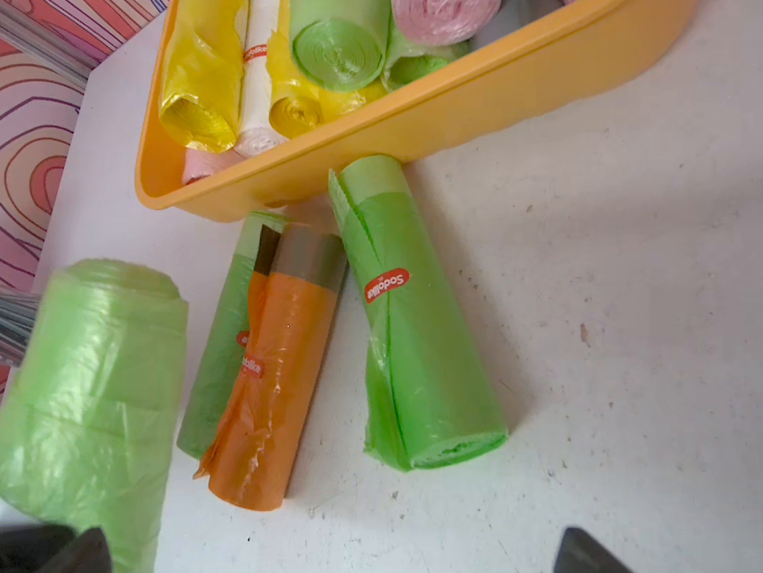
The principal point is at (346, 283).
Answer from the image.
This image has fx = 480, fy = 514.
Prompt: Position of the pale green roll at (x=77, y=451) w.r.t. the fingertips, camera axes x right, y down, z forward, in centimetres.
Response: (-8.0, -0.1, 5.6)

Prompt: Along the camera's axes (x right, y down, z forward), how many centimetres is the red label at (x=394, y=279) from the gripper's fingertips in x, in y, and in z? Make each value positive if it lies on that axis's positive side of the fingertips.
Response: (2.9, -5.3, 12.9)

